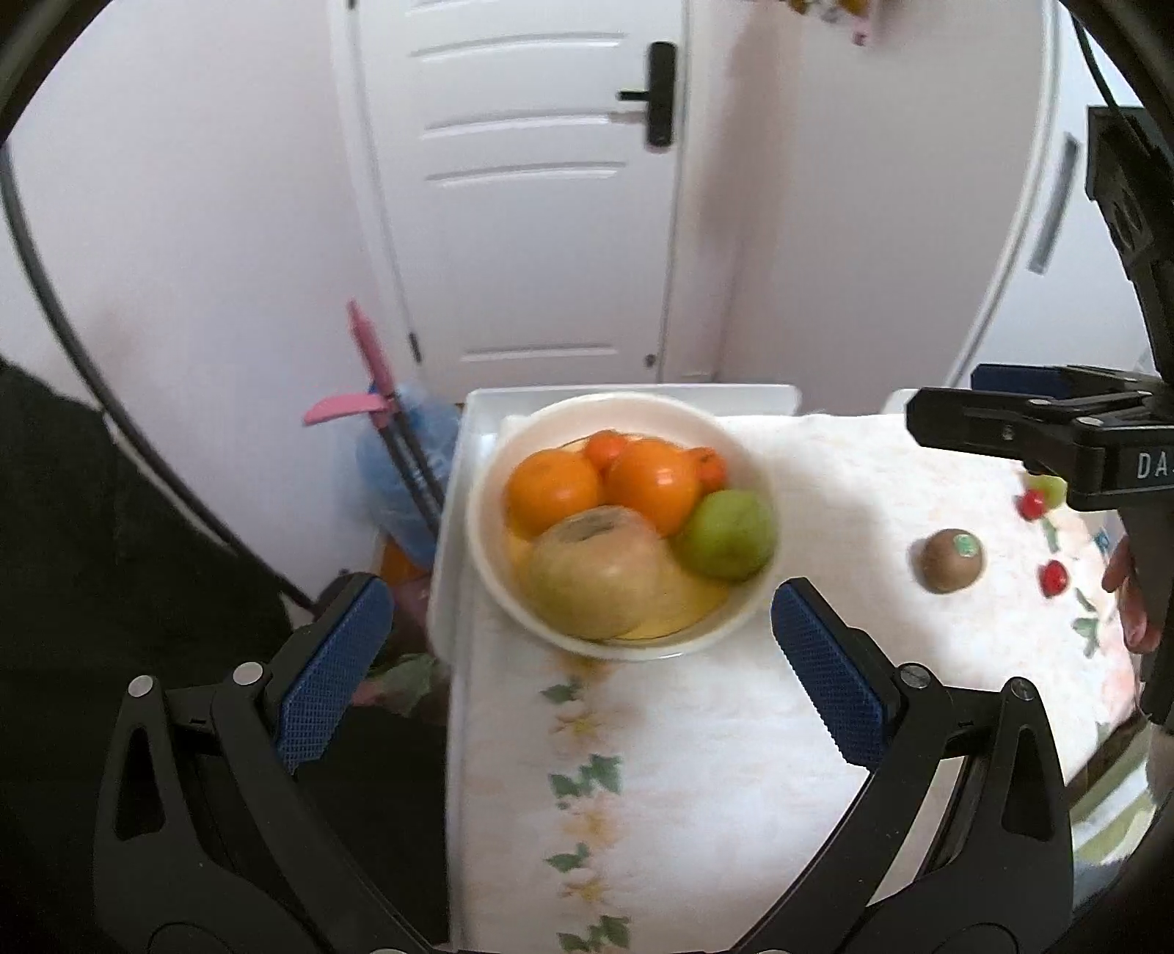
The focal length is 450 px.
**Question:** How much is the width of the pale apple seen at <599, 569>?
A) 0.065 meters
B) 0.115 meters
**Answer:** A

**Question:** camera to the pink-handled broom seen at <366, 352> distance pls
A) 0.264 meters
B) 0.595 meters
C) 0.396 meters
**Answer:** C

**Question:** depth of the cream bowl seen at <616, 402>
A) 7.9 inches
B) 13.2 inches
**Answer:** B

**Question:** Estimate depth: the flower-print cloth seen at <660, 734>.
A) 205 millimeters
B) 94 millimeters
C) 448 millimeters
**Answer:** A

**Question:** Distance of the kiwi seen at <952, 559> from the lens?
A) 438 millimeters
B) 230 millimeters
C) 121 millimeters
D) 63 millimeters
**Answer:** B

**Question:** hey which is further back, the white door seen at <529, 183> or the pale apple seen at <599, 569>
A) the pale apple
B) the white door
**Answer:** B

